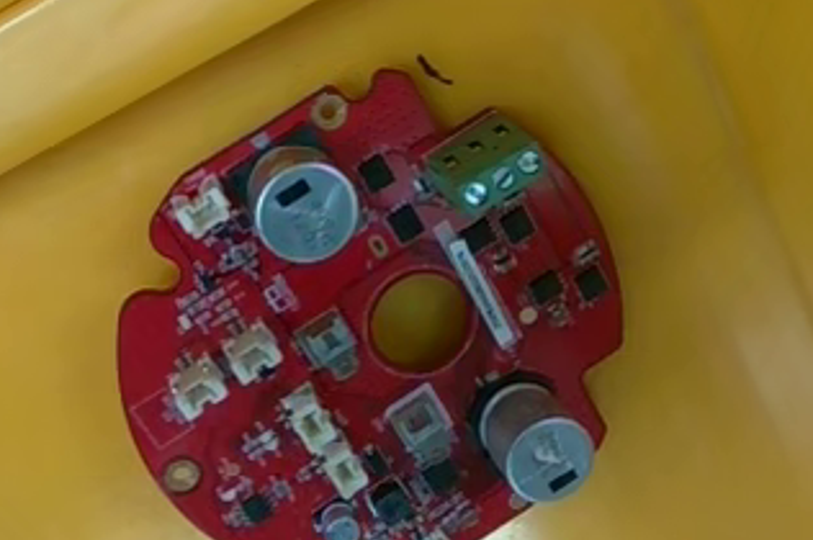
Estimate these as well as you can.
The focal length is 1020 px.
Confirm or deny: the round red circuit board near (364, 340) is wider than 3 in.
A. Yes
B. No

A

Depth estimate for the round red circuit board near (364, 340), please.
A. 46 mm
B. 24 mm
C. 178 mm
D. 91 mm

C

